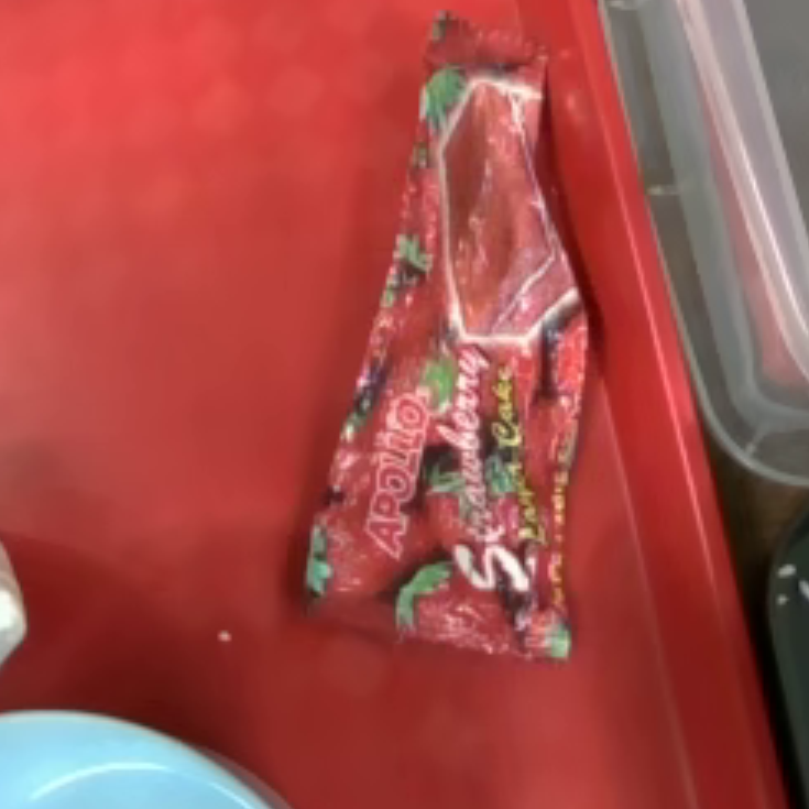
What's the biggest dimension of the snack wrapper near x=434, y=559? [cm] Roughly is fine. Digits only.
13

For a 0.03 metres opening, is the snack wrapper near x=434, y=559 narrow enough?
No.

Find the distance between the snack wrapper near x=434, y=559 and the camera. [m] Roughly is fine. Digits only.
0.22

